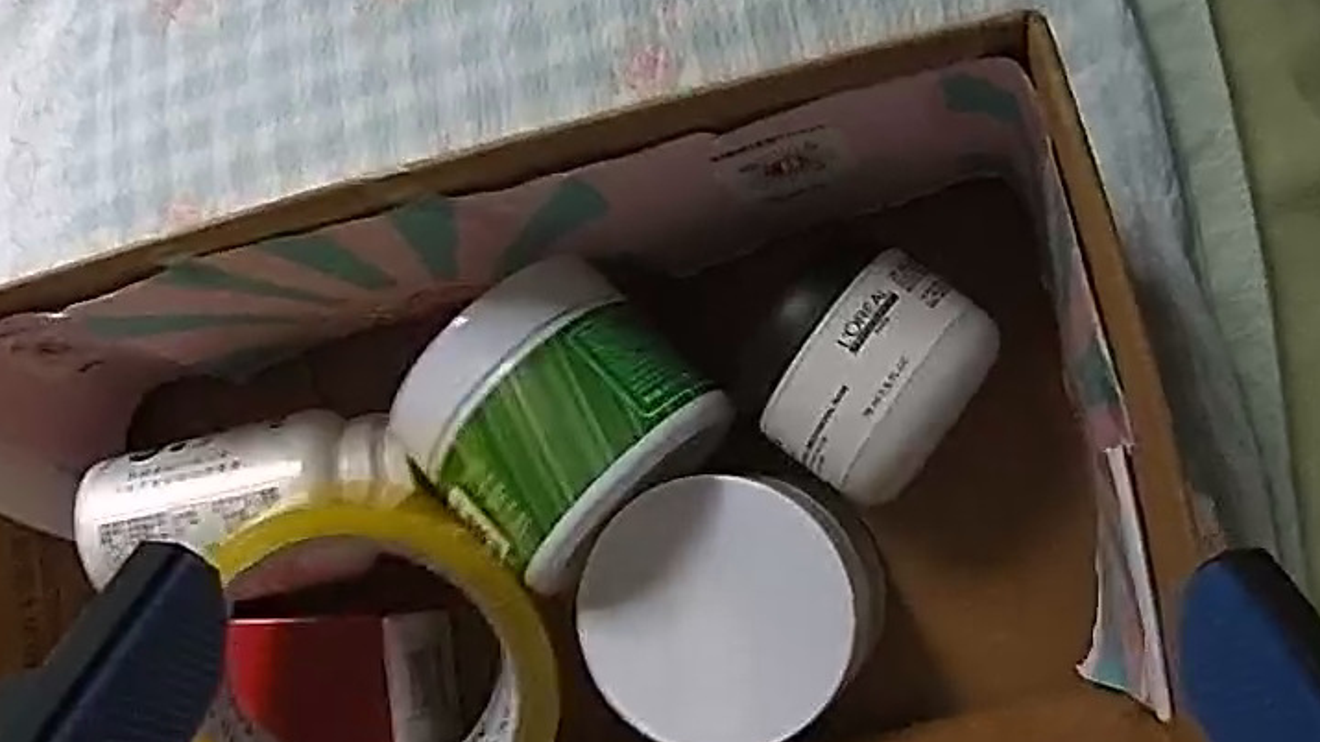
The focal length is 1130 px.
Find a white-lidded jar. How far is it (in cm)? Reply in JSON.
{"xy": [719, 608], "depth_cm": 25.0}
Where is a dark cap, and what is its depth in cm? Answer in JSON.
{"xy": [802, 312], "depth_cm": 25.1}
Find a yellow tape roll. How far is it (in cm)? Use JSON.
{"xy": [396, 689], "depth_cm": 27.4}
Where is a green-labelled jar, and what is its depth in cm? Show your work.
Pixel: (565, 408)
Endpoints: (453, 509), (647, 324)
Apparent size = √((647 − 453)² + (509 − 324)²) = 268 px
True size ≈ 6.3 cm
Distance = focal length × true size / apparent size = 1130 × 6.3 / 268 = 26.6 cm
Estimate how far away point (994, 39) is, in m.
0.209
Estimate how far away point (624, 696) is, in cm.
25.3
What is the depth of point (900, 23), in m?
0.313
